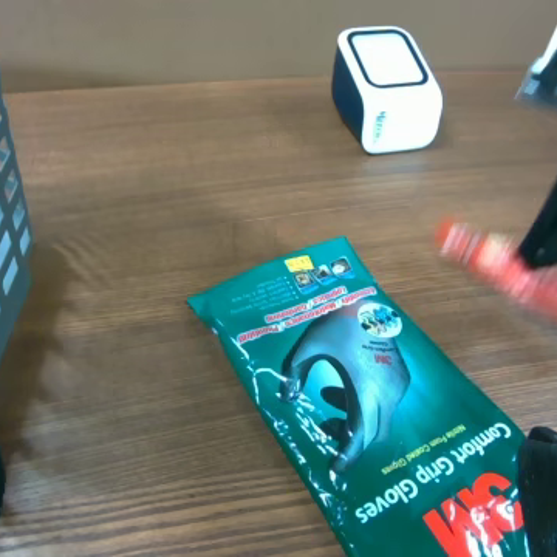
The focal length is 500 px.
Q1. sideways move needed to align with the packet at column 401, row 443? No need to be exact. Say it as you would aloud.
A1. right by eight centimetres

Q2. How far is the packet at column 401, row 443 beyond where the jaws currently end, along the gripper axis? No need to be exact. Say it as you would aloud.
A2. fifteen centimetres

